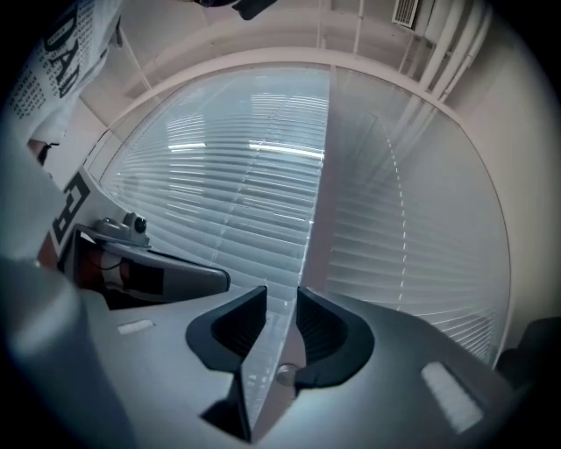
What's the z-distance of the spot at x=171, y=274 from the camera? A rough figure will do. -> 8 cm
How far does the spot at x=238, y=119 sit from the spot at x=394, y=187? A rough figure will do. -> 46 cm
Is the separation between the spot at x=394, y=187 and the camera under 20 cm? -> No
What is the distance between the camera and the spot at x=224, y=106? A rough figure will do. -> 38 cm
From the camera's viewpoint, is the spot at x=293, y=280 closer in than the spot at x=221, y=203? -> Yes
